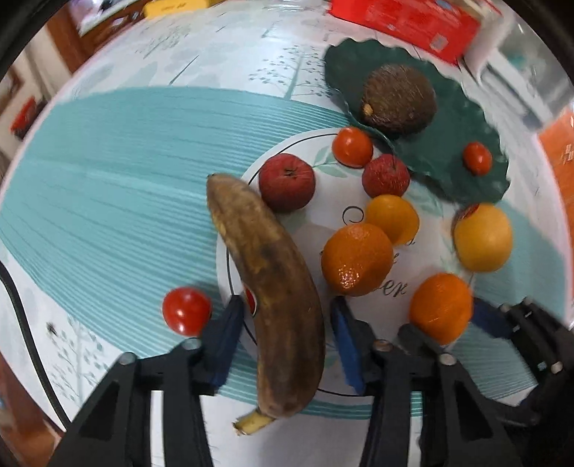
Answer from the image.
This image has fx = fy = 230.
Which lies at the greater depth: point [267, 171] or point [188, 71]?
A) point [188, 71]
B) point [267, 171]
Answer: A)
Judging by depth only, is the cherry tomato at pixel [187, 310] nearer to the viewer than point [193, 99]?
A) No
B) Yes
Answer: B)
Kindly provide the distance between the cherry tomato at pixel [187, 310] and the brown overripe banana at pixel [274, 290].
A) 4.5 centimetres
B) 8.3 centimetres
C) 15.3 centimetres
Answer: A)
